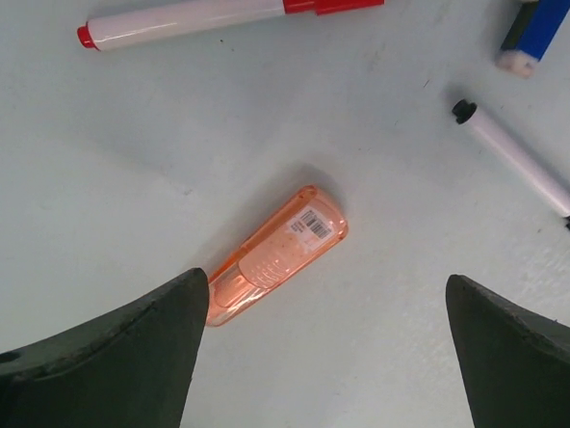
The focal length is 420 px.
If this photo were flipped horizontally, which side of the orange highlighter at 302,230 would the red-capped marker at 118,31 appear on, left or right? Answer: right
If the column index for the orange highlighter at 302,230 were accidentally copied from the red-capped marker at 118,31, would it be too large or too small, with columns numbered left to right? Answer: too small
